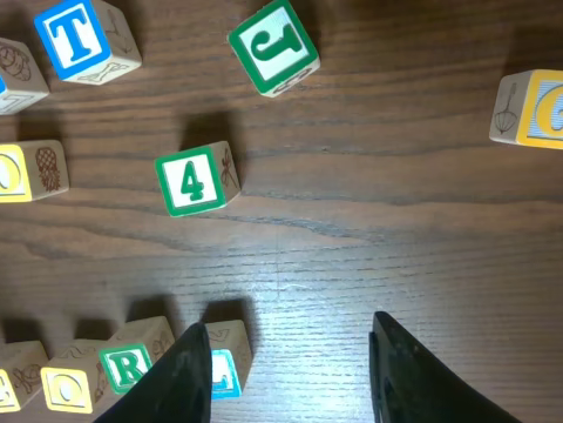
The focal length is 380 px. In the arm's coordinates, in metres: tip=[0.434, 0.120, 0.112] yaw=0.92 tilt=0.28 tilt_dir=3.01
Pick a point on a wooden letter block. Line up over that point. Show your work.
Wooden letter block: pixel (550, 101)
Going straight down, the gripper lands at: (311, 234)
Error right in the image ~ 0.097 m
Error up in the image ~ 0.066 m
Image right, in the arm's axes = (cos(yaw), sin(yaw)) = (cos(0.92), sin(0.92)) = (0.606, 0.796)
Image up, in the arm's axes = (-sin(yaw), cos(yaw)) = (-0.796, 0.606)
Move = error right * image right + error up * image up = 0.097 * (0.606, 0.796) + 0.066 * (-0.796, 0.606) = (0.006, 0.117) m
New position = tip + move = (0.434, 0.120) + (0.006, 0.117) = (0.440, 0.237) m
Distance to move = sqrt(0.006**2 + 0.117**2) = 0.117 m
Lined up to begin with (within 0.02 m)? 0.117 >= 0.02, so no
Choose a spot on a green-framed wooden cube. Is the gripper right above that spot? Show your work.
Green-framed wooden cube: pixel (198, 181)
Going straight down, the gripper lands at: (311, 234)
Error right in the image ~ -0.051 m
Error up in the image ~ 0.031 m
Image right, in the arm's axes = (cos(yaw), sin(yaw)) = (cos(0.92), sin(0.92)) = (0.606, 0.796)
Image up, in the arm's axes = (-sin(yaw), cos(yaw)) = (-0.796, 0.606)
Move = error right * image right + error up * image up = -0.051 * (0.606, 0.796) + 0.031 * (-0.796, 0.606) = (-0.056, -0.022) m
New position = tip + move = (0.434, 0.120) + (-0.056, -0.022) = (0.378, 0.098) m
Distance to move = sqrt((-0.056)**2 + (-0.022)**2) = 0.060 m
Lined up (within 0.02 m)? 0.060 >= 0.02, so no
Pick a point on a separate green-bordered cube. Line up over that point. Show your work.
Separate green-bordered cube: pixel (272, 45)
Going straight down, the gripper lands at: (311, 234)
Error right in the image ~ -0.016 m
Error up in the image ~ 0.090 m
Image right, in the arm's axes = (cos(yaw), sin(yaw)) = (cos(0.92), sin(0.92)) = (0.606, 0.796)
Image up, in the arm's axes = (-sin(yaw), cos(yaw)) = (-0.796, 0.606)
Move = error right * image right + error up * image up = -0.016 * (0.606, 0.796) + 0.090 * (-0.796, 0.606) = (-0.081, 0.042) m
New position = tip + move = (0.434, 0.120) + (-0.081, 0.042) = (0.353, 0.162) m
Distance to move = sqrt((-0.081)**2 + 0.042**2) = 0.091 m
Lined up to begin with (within 0.02 m)? 0.091 >= 0.02, so no
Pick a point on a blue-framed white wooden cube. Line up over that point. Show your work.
Blue-framed white wooden cube: pixel (81, 27)
Going straight down, the gripper lands at: (311, 234)
Error right in the image ~ -0.103 m
Error up in the image ~ 0.100 m
Image right, in the arm's axes = (cos(yaw), sin(yaw)) = (cos(0.92), sin(0.92)) = (0.606, 0.796)
Image up, in the arm's axes = (-sin(yaw), cos(yaw)) = (-0.796, 0.606)
Move = error right * image right + error up * image up = -0.103 * (0.606, 0.796) + 0.100 * (-0.796, 0.606) = (-0.142, -0.021) m
New position = tip + move = (0.434, 0.120) + (-0.142, -0.021) = (0.292, 0.099) m
Distance to move = sqrt((-0.142)**2 + (-0.021)**2) = 0.144 m
Lined up to begin with (within 0.02 m)? 0.144 >= 0.02, so no
